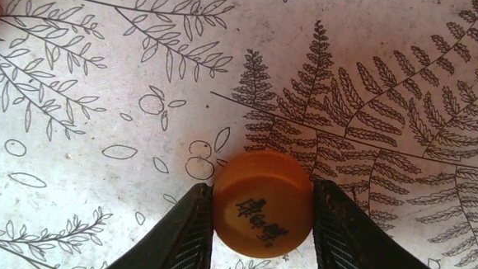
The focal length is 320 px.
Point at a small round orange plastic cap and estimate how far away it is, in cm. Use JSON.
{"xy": [262, 198], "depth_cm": 8.8}
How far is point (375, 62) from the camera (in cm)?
8.7
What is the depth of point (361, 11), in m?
0.083
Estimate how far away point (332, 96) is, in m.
0.090
